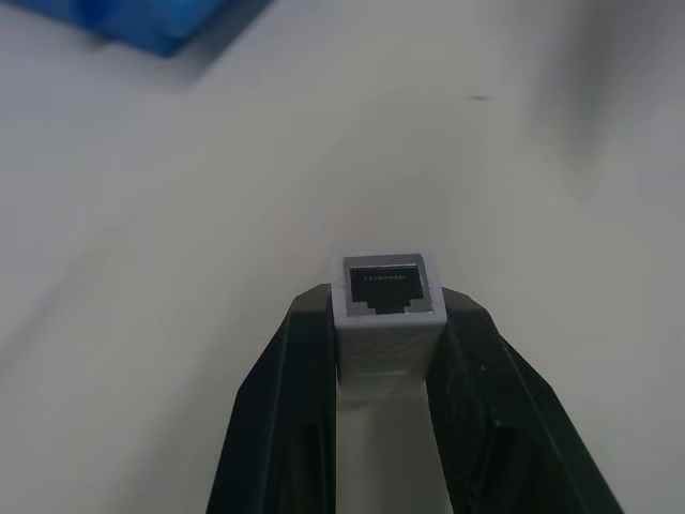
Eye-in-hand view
In this picture, how far from the camera is pixel (320, 289)? I need it in inches. Reply in plain English. The depth at pixel (320, 289) is 3.4 inches.
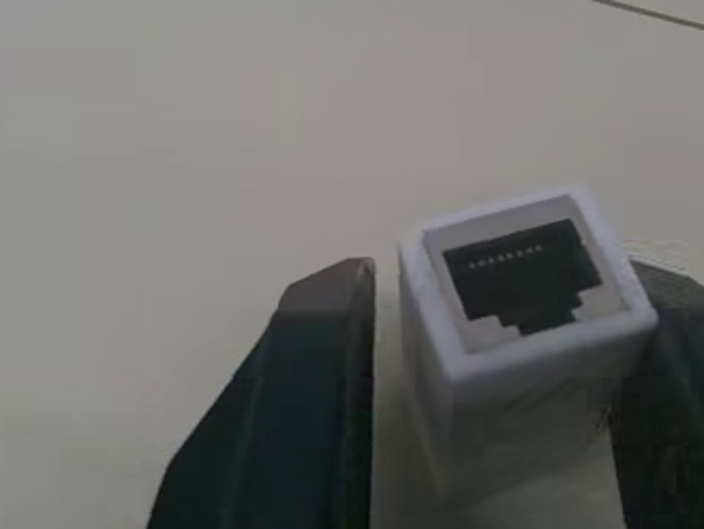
In this picture, how far from the camera is pixel (687, 474)? I need it in inches. Reply in plain English. The depth at pixel (687, 474) is 2.7 inches.
